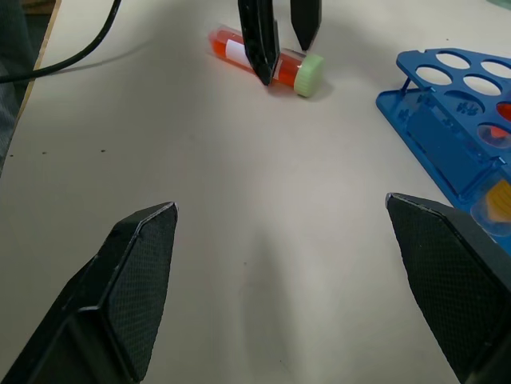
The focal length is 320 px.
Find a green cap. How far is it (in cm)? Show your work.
Pixel: (309, 76)
Opposite edges: (301, 95), (318, 56)
Size in pixels = √((318 - 301)² + (95 - 56)²) = 43 px
True size ≈ 3.4 cm
Distance from the camera = focal length × true size / size in pixels = 320 × 3.4 / 43 = 25.3 cm
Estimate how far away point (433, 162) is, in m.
0.223
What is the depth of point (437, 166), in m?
0.221
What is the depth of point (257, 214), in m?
0.187
